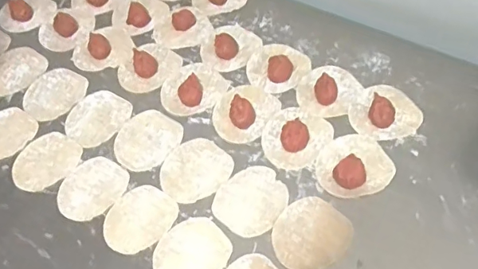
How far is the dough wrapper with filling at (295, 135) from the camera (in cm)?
58.3
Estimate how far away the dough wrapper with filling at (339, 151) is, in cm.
55.9
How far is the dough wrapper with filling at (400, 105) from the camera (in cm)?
59.7
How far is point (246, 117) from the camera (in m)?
0.603
